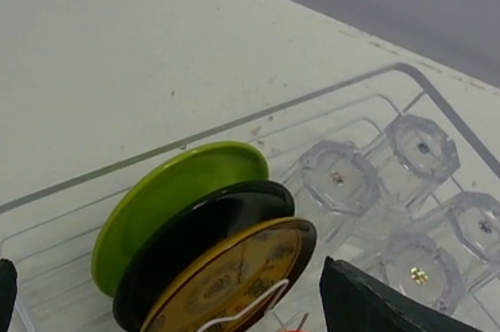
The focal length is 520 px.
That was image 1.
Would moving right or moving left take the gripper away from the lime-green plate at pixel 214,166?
left
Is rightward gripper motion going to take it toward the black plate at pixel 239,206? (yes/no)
yes
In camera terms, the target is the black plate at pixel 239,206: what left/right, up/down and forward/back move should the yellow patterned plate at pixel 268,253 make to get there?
0.02 m to the left, 0.03 m up, 0.03 m back
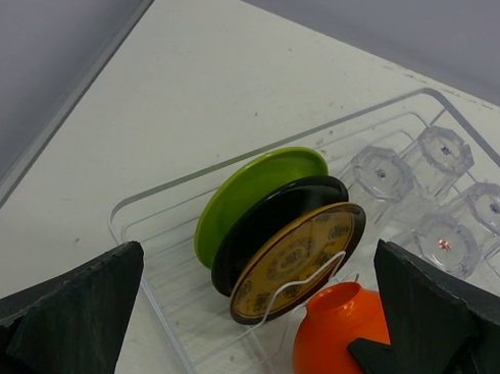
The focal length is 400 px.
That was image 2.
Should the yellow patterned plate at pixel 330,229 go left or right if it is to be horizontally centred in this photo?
left
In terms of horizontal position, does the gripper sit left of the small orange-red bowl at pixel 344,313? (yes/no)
yes
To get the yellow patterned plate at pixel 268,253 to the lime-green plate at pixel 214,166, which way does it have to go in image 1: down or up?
up
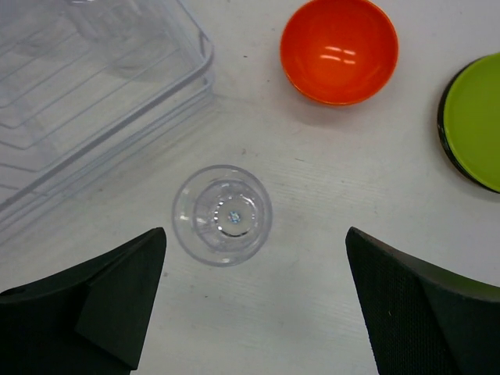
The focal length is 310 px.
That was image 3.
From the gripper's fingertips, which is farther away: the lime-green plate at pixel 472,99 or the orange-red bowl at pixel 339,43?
the lime-green plate
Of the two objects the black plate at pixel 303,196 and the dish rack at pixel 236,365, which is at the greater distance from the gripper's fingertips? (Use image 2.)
the dish rack
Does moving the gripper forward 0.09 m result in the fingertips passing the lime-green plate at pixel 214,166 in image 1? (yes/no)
no
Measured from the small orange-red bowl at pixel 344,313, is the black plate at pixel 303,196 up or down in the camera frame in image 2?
up
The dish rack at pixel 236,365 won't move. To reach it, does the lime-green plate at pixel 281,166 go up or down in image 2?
down
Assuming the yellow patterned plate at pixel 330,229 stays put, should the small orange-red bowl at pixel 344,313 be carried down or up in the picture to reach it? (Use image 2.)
up
